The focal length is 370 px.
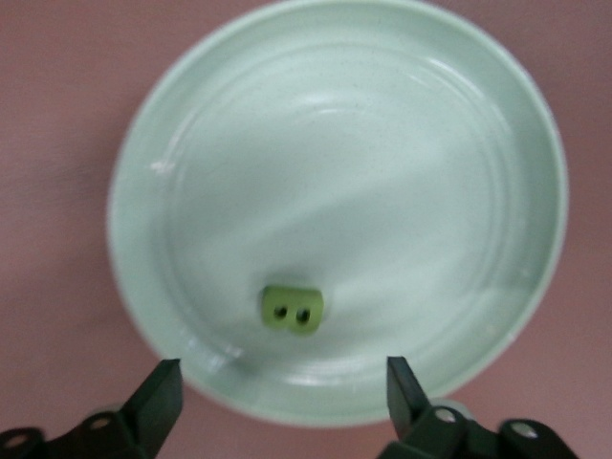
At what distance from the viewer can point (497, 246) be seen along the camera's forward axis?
0.594 ft

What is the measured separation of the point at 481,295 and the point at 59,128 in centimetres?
21.3

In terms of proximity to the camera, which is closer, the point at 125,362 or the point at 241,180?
the point at 241,180

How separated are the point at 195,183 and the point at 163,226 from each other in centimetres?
2.4

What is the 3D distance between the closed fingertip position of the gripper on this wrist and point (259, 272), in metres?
0.046

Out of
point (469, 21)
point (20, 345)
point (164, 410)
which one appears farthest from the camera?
point (20, 345)

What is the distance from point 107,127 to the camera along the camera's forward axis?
0.160 meters

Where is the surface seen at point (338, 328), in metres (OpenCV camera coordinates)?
(0.016, 0.052, 0.197)

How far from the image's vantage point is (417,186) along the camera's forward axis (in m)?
0.174

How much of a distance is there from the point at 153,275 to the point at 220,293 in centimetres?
3.4

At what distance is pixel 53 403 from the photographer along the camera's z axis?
0.681 feet

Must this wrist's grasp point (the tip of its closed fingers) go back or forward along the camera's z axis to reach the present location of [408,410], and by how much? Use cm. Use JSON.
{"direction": "back", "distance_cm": 4.8}

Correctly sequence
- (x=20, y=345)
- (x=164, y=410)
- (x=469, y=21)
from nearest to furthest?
(x=164, y=410) → (x=469, y=21) → (x=20, y=345)

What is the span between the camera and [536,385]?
229mm

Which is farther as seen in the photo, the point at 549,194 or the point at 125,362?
the point at 125,362

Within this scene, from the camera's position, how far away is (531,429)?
0.311 ft

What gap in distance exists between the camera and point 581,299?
20.9cm

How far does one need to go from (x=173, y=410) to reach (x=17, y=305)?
0.359 ft

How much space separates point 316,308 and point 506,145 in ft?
0.381

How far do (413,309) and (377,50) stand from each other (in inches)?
5.00

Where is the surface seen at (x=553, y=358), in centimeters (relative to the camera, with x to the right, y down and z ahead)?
(14.8, 7.7, 22.2)

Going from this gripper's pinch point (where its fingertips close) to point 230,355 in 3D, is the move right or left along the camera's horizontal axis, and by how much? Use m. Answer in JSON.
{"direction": "left", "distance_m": 0.029}

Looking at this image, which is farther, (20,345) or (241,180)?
(20,345)

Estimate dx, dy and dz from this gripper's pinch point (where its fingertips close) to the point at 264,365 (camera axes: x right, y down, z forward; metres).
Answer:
(-0.012, 0.011, 0.031)

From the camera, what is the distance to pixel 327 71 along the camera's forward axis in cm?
15.3

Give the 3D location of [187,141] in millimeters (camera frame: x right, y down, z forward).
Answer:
(-51, -38, 156)

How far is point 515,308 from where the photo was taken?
18.1 centimetres
